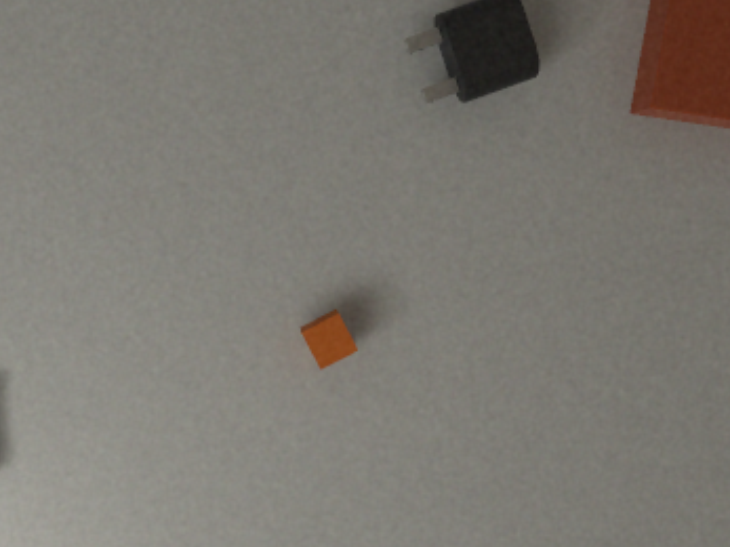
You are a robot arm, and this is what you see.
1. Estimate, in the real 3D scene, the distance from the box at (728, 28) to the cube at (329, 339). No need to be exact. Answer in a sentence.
As the crow flies, the box at (728, 28) to the cube at (329, 339) is 207mm.
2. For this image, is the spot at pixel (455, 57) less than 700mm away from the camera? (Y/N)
Y
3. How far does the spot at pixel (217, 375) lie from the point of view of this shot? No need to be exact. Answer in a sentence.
The spot at pixel (217, 375) lies at roughly 405mm from the camera.
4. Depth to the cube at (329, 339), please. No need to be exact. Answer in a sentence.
Seen from the camera, the cube at (329, 339) lies at a depth of 391mm.
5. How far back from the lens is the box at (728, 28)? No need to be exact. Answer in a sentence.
From the lens, the box at (728, 28) is about 394mm away.
